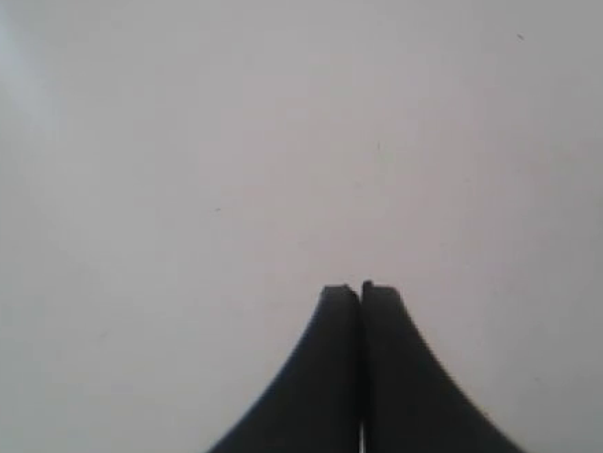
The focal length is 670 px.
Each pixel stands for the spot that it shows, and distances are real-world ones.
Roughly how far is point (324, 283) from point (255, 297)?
2.9cm

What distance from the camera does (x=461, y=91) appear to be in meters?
0.36

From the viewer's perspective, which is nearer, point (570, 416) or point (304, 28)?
point (570, 416)

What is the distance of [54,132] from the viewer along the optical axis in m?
0.40

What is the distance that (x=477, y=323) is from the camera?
26.2 centimetres

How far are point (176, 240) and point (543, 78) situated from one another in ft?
0.69

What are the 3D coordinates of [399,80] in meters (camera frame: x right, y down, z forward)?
(0.056, -0.083, 0.376)

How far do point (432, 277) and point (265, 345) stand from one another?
0.07m

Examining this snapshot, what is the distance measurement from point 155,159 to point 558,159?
0.21 meters

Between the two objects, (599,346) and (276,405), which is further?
(599,346)

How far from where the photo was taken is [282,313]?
0.28 meters

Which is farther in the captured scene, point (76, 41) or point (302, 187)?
point (76, 41)

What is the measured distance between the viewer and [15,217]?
1.166 feet

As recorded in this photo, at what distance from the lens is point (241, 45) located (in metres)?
0.43

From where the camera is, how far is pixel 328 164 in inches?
13.40

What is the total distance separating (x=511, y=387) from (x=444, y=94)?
176mm

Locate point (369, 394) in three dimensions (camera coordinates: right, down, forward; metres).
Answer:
(0.009, 0.021, 0.089)

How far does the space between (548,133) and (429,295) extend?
11.4 cm

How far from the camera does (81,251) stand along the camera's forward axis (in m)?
0.33

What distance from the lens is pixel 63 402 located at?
0.901 ft

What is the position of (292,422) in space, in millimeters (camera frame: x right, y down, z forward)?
(-1, 22, 79)

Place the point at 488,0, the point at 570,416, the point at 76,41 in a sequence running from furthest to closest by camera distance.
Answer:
1. the point at 76,41
2. the point at 488,0
3. the point at 570,416

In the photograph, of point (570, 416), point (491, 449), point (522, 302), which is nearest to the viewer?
point (491, 449)
